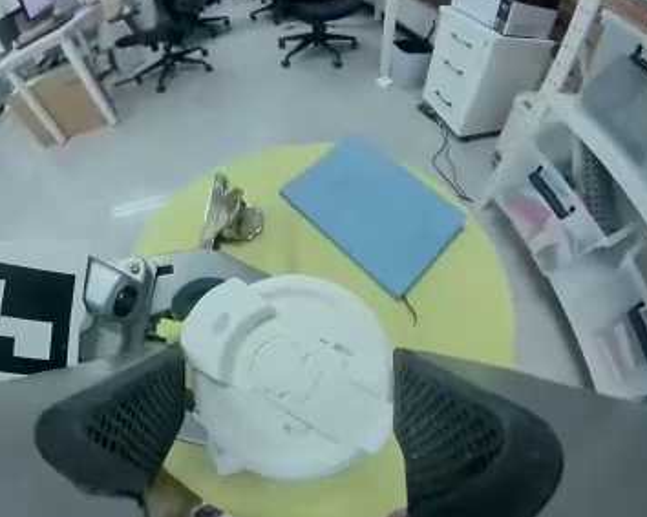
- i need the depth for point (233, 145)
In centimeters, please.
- Looking through the camera, point (233, 145) is about 141.5 cm away.
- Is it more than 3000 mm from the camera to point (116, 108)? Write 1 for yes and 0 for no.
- 0
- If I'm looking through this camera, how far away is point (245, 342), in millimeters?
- The range from the camera to point (245, 342) is 100 mm.
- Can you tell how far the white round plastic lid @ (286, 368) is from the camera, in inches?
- From where the picture was taken, the white round plastic lid @ (286, 368) is about 3.8 in away.
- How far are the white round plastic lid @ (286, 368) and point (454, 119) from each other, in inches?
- The direct distance between the white round plastic lid @ (286, 368) and point (454, 119) works out to 63.4 in.
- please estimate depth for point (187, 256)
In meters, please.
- Along the camera's viewing axis, point (187, 256) is 0.167 m out.
